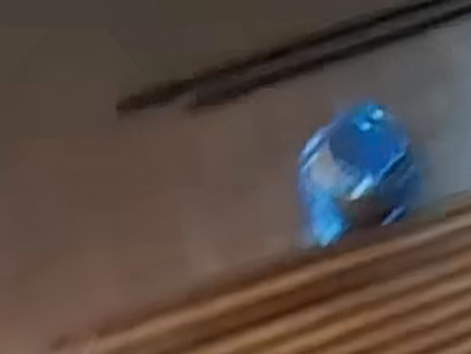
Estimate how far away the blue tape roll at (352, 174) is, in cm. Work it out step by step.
Opposite edges: (298, 191), (415, 152)
True span ≈ 7.7 cm
Span in pixels = √((415 - 298)² + (191 - 152)²) = 123 px
Focal length ≈ 1020 px
Depth = focal length × true span / span in pixels = 1020 × 7.7 / 123 = 63.9 cm
